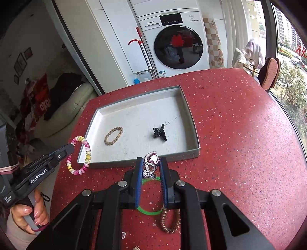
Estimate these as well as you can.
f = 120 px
- From where this photo was taken, how far away is the point at 210,62?
a: 717 mm
b: 1039 mm
- b
- How far does the point at 69,135 lie from the point of view of this shot?
a: 1026 mm
b: 690 mm
- a
- Please tell me whether the point at 205,170 or the point at 133,54 is farther from the camera.
a: the point at 205,170
b: the point at 133,54
- b
- How far does the point at 51,140 lie from the point of view of this shot?
a: 1037 mm
b: 214 mm
c: 471 mm
- a
